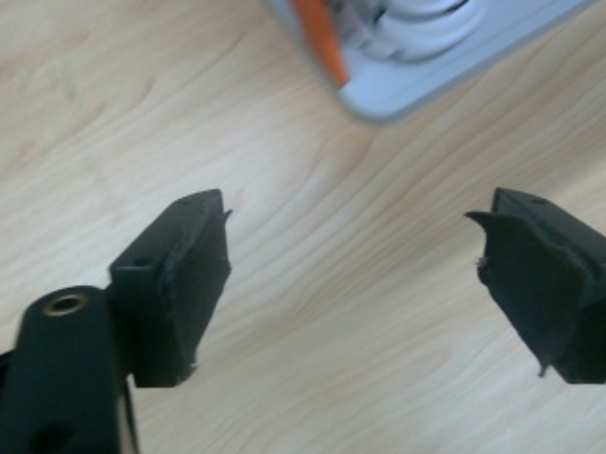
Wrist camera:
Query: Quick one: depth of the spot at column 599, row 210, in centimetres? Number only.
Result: 21.3
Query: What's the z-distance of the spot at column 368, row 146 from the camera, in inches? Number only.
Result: 9.3
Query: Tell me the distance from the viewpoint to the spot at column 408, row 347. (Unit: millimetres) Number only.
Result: 203
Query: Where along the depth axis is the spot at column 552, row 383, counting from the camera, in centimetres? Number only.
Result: 19.1
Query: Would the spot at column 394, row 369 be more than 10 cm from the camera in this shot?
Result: Yes
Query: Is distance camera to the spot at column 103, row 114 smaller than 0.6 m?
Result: Yes
